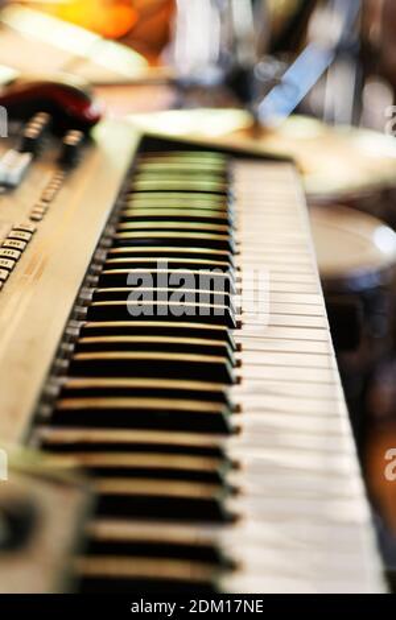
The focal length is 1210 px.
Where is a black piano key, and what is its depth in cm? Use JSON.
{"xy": [130, 438], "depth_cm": 58.3}
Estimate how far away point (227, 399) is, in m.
0.625
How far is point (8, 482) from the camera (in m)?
0.493
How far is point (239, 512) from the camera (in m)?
0.550
